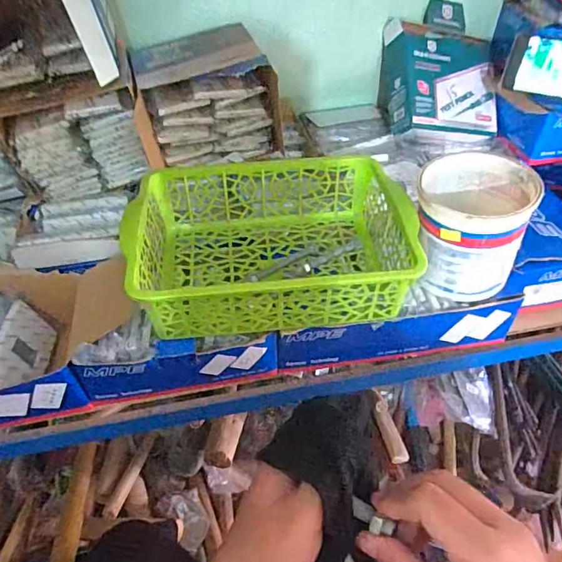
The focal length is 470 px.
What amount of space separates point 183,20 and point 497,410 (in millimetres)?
968

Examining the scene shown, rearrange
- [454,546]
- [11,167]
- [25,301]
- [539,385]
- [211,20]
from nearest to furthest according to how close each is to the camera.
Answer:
[454,546] → [25,301] → [11,167] → [211,20] → [539,385]

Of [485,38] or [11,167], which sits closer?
[11,167]

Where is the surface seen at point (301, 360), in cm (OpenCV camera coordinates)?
(2.5, 9.3, 54.9)

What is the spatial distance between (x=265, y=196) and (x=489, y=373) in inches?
29.87

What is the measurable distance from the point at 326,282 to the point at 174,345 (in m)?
0.18

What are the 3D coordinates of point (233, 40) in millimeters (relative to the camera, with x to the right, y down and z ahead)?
(-66, -335, 652)

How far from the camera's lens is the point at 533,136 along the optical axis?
0.71m

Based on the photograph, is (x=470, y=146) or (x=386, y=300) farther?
(x=470, y=146)

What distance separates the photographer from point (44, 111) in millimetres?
586

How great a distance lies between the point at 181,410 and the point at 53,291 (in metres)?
0.21

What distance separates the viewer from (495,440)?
967 millimetres

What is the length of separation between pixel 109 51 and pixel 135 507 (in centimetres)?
76.8

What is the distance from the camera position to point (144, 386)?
521mm

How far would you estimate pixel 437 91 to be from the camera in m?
0.73

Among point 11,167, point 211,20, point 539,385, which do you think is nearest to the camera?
point 11,167

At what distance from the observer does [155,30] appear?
0.69 metres

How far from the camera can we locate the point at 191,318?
0.47m

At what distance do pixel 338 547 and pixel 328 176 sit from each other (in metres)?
0.43

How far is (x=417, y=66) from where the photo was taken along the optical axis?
0.71 metres

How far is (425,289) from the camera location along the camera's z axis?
55.2 cm

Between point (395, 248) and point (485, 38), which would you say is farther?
point (485, 38)

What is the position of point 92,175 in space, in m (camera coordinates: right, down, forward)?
(-0.273, -0.153, 0.678)
